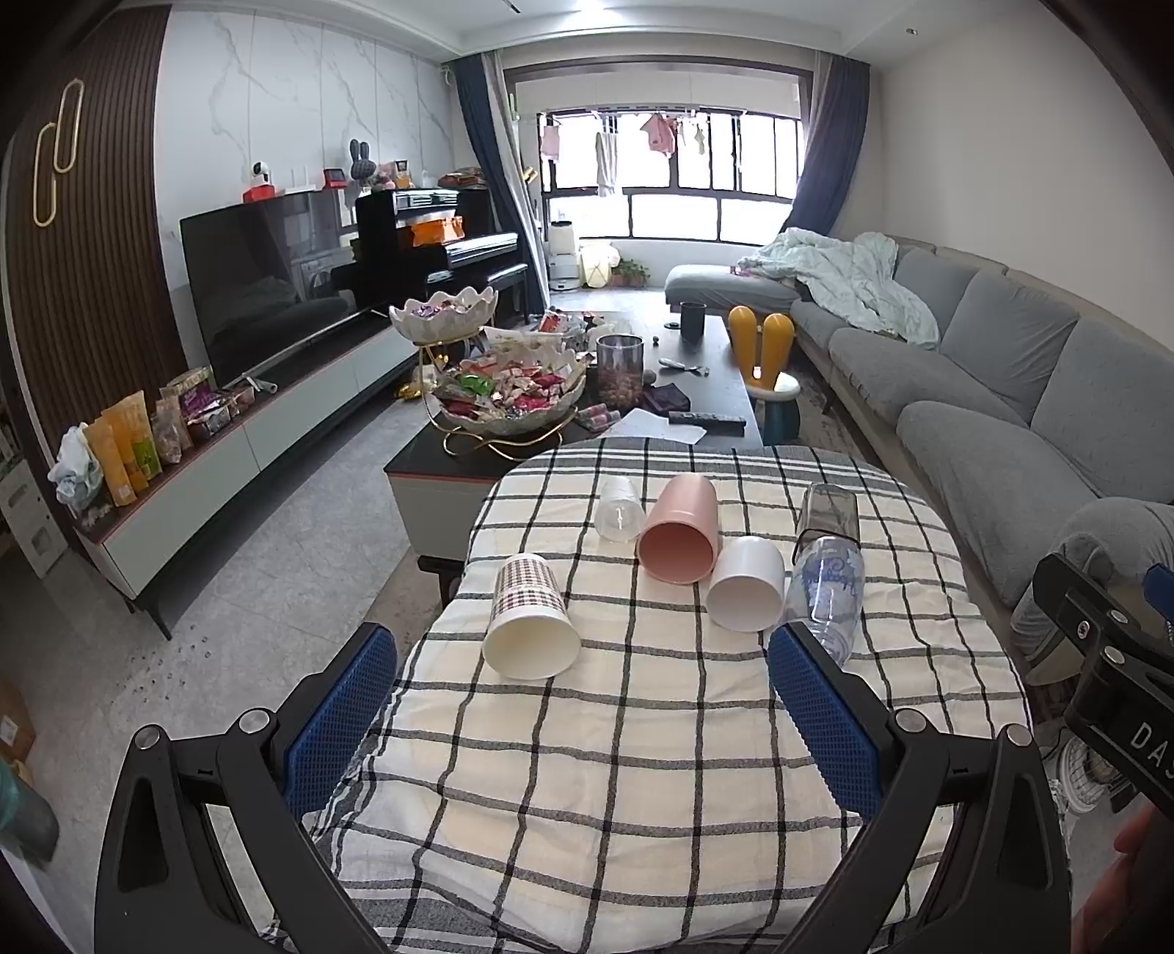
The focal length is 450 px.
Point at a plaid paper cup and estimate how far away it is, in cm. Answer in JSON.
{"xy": [528, 618], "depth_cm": 30.9}
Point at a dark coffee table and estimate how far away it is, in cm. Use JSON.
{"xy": [705, 365], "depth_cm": 115.7}
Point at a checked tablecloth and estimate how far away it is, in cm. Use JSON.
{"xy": [662, 735], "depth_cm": 29.4}
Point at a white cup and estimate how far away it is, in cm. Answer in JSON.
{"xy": [748, 582], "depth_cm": 33.7}
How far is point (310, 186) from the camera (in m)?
1.44
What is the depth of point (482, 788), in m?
0.26
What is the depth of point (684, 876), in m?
0.20
